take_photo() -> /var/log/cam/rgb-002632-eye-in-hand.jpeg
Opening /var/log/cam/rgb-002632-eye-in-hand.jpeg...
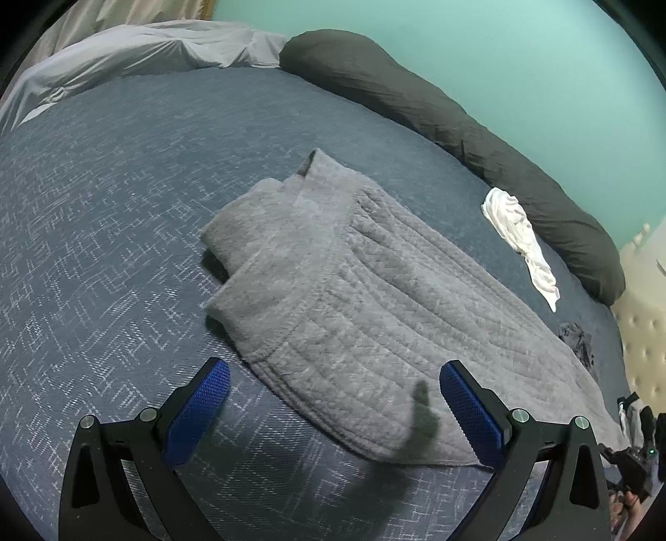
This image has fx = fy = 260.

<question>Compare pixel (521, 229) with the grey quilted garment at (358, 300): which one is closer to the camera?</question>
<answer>grey quilted garment at (358, 300)</answer>
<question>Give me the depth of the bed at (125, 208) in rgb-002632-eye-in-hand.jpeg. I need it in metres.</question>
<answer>0.148</answer>
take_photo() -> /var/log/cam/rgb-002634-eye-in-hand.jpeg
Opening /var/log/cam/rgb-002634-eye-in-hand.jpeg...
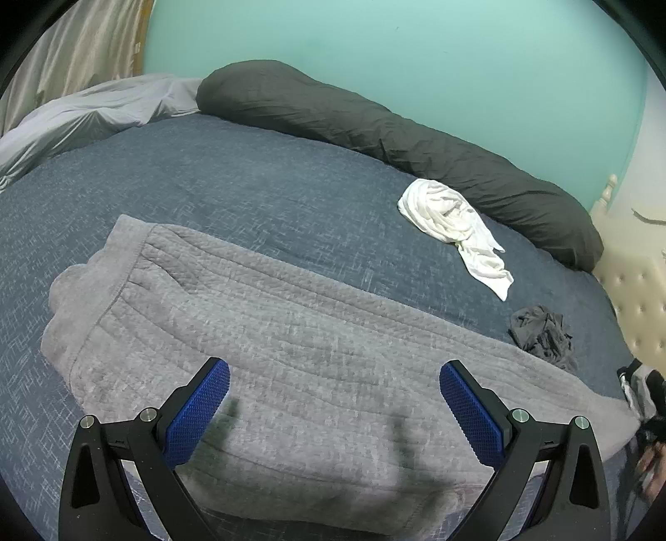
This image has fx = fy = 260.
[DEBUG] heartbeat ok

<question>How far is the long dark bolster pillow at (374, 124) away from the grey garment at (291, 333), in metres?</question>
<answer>0.755</answer>
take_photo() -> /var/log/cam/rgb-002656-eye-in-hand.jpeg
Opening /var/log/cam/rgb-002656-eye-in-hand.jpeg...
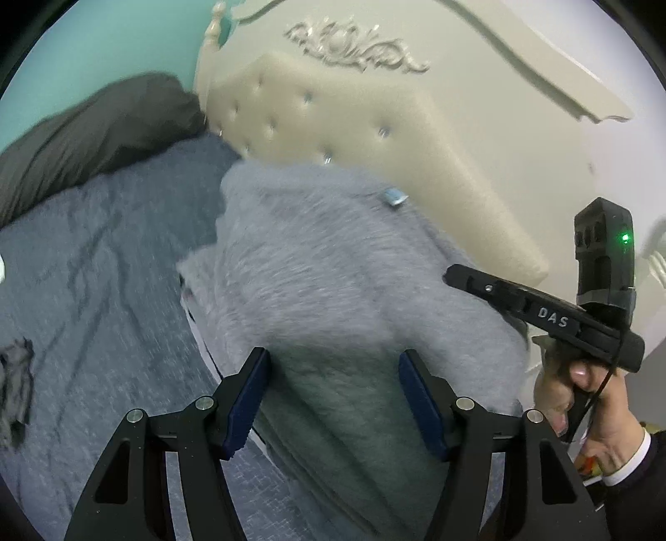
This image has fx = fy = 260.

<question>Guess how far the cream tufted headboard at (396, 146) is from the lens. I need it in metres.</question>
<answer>0.379</answer>
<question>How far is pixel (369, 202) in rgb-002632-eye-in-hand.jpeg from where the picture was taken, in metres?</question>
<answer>0.184</answer>
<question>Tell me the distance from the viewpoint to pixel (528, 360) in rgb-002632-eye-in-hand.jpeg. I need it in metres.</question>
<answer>0.191</answer>
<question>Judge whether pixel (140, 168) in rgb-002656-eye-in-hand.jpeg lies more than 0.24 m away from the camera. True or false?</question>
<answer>true</answer>
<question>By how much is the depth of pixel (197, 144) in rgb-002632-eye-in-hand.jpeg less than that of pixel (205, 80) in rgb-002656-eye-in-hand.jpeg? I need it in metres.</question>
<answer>0.425</answer>
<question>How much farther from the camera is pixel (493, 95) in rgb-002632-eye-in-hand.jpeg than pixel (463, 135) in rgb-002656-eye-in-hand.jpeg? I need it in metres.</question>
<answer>0.376</answer>
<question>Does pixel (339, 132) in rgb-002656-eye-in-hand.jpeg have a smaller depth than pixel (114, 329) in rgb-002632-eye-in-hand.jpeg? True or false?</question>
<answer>false</answer>
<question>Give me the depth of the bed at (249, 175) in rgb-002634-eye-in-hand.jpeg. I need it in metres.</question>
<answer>0.441</answer>
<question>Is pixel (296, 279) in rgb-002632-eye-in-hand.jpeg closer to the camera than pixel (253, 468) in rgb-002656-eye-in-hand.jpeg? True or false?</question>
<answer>true</answer>
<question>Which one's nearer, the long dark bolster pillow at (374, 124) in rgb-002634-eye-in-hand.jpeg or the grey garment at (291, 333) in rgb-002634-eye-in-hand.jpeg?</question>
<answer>grey garment</answer>
